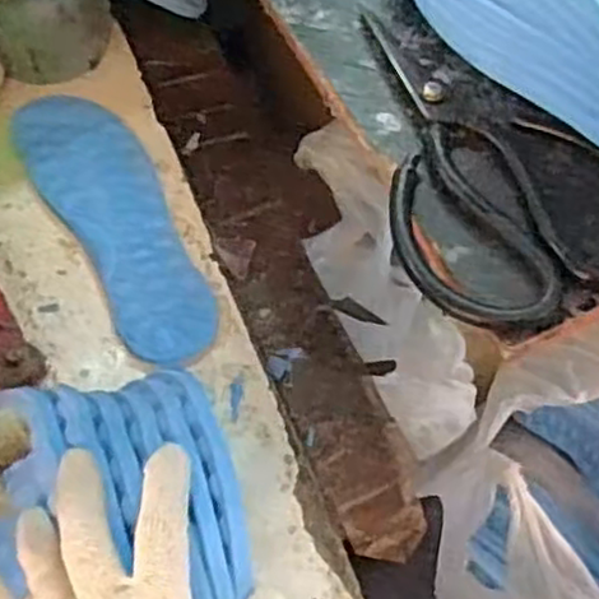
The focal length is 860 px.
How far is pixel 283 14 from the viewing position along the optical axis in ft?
1.411

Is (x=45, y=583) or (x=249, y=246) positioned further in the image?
(x=249, y=246)

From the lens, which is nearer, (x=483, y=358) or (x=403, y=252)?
(x=403, y=252)

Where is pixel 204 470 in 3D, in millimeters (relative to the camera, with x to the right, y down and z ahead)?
(-45, 82, 418)

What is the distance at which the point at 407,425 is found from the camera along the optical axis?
26.22 inches

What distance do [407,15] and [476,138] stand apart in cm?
8.7

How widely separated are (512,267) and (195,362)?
0.244 m

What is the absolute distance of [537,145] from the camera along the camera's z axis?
366 mm

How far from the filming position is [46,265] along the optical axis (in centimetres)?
57.5

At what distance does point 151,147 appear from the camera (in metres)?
0.625

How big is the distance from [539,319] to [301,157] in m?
0.330

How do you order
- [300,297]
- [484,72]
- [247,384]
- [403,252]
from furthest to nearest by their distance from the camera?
[300,297], [247,384], [484,72], [403,252]

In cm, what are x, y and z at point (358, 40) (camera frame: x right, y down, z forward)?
(2.9, -12.7, 41.4)

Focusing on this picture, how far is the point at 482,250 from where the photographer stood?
34.8 cm

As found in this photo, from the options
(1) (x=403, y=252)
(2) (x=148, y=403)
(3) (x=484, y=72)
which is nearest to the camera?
(1) (x=403, y=252)

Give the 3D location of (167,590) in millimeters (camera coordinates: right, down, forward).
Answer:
(-55, 123, 370)

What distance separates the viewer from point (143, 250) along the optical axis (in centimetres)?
55.6

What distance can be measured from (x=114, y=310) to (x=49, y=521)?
16.3 cm

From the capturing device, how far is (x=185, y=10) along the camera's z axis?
2.021 feet

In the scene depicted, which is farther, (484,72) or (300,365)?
(300,365)

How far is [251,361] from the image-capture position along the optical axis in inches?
20.76

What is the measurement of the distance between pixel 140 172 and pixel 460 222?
0.314m

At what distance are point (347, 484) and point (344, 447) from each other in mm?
23
